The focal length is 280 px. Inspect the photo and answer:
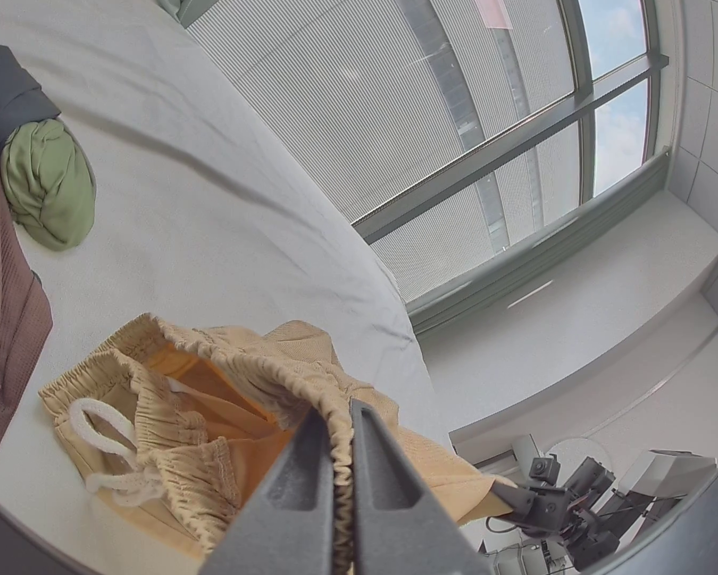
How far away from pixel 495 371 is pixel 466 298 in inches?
22.91

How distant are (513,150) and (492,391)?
1.588m

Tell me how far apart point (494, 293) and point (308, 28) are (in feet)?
6.564

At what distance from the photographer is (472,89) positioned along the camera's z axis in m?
1.115

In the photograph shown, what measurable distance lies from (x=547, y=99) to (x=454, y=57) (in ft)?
2.250

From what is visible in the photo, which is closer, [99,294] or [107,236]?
[99,294]

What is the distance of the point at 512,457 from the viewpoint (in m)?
1.983

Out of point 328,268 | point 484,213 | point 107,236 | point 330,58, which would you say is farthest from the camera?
point 484,213

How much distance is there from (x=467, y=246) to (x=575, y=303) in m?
0.995

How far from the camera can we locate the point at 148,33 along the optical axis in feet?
1.252

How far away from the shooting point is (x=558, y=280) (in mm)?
1928

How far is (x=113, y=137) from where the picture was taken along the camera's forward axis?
24.9 cm

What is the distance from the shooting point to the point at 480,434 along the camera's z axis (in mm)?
2145

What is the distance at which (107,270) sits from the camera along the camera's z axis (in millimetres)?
206

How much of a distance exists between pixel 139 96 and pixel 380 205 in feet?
4.332

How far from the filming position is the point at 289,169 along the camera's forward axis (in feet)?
3.021

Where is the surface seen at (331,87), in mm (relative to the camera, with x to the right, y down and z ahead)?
(-108, -854, 996)

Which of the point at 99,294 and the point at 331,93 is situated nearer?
the point at 99,294

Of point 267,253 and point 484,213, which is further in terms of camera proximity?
point 484,213

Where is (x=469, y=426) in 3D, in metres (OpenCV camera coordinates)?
(0.820, 1.024, 1.877)

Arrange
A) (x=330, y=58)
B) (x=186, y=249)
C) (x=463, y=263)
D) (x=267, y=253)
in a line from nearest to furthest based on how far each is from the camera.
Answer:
(x=186, y=249) → (x=267, y=253) → (x=330, y=58) → (x=463, y=263)

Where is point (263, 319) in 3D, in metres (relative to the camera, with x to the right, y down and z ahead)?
(-0.146, 0.050, 0.409)

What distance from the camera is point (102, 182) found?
0.731 ft
